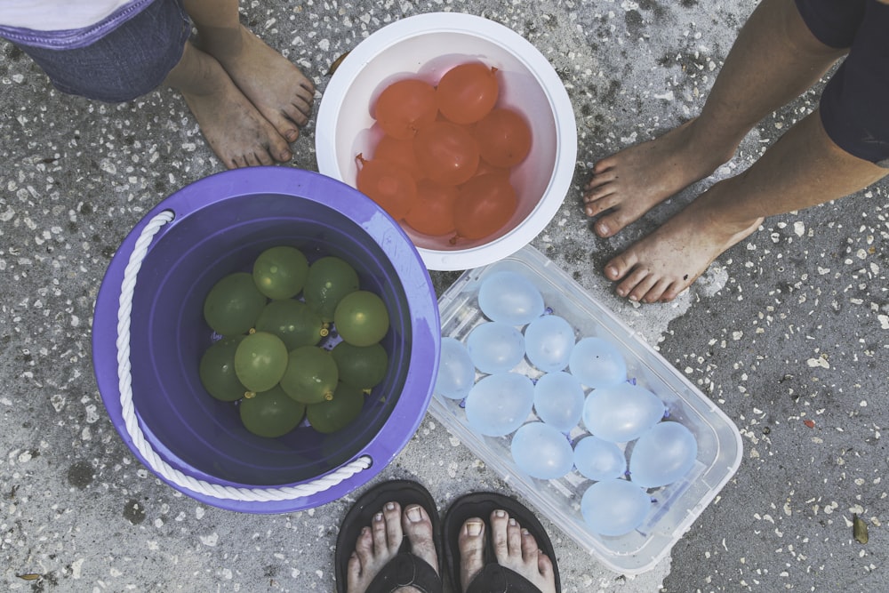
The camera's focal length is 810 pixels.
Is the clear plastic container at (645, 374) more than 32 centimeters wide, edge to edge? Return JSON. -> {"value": false}
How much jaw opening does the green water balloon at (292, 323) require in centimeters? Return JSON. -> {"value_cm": 7.5}
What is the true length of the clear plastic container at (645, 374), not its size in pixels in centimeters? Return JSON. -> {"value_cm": 41.9}
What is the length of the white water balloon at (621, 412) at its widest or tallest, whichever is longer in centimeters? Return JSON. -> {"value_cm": 10.1}
